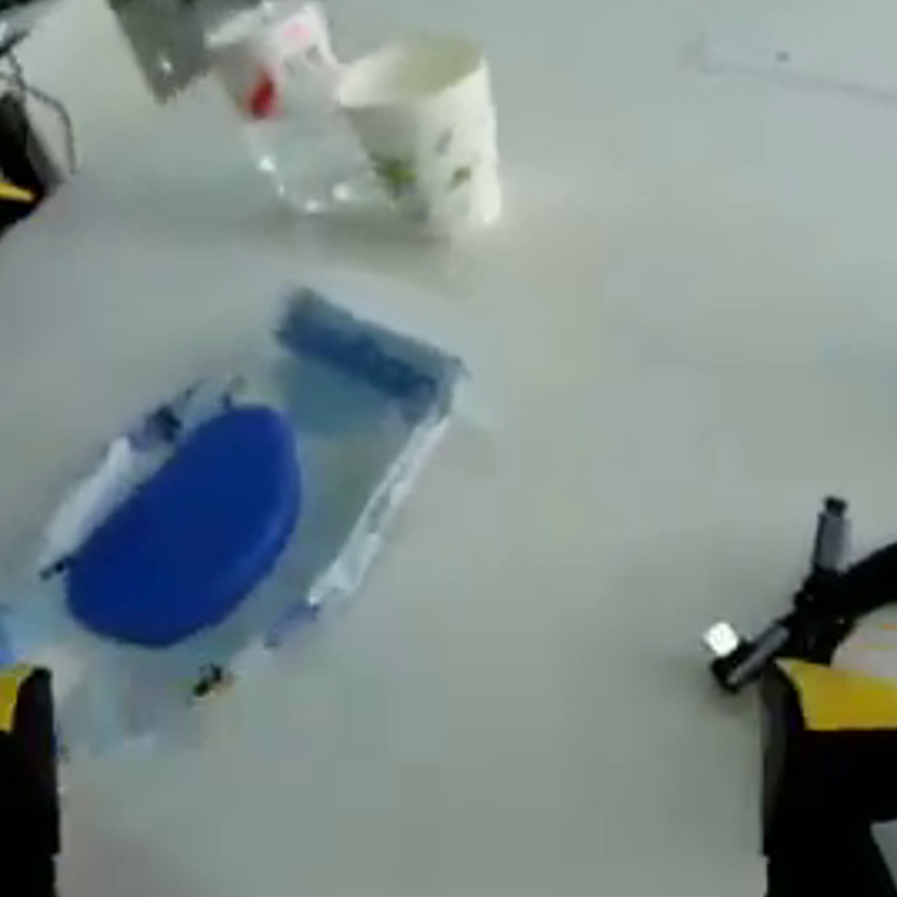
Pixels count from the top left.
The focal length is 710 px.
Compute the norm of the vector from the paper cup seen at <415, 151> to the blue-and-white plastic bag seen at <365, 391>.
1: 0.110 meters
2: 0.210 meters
1

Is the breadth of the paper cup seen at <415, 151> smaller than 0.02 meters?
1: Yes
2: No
2

